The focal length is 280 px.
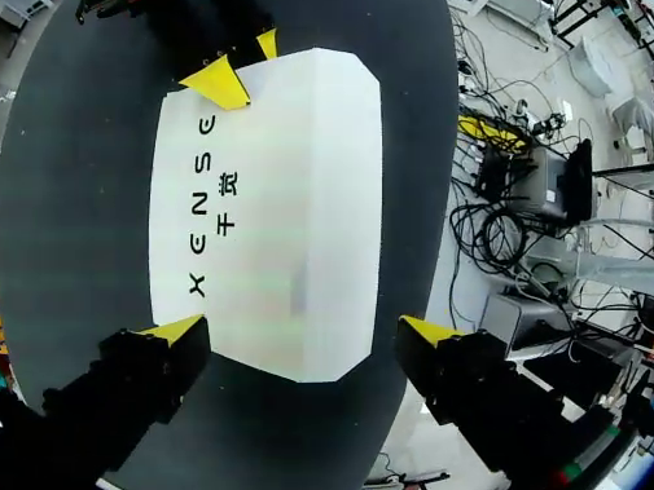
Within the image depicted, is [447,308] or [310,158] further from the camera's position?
[447,308]

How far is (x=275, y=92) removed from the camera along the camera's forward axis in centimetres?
13.9

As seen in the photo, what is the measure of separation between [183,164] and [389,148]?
6.68 inches

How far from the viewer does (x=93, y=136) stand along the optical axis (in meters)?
0.202

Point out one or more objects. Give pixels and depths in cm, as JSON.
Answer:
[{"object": "box", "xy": [277, 204], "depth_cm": 14.3}]

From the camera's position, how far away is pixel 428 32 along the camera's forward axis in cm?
21.6

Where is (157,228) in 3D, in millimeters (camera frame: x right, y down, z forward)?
(-130, -11, 182)

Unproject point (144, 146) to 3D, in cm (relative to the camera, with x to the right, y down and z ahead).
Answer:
(-17.6, -9.3, 20.9)

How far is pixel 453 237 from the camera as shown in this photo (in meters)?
0.914

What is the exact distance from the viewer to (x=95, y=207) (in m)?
0.211

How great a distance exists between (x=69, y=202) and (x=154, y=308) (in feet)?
0.606

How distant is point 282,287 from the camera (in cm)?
14.5

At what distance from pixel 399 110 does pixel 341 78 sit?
10.7cm

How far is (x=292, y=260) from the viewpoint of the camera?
0.466 feet

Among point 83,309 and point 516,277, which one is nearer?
point 83,309

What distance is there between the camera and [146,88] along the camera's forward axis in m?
0.202

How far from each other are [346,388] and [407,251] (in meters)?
0.146

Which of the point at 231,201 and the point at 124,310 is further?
the point at 124,310
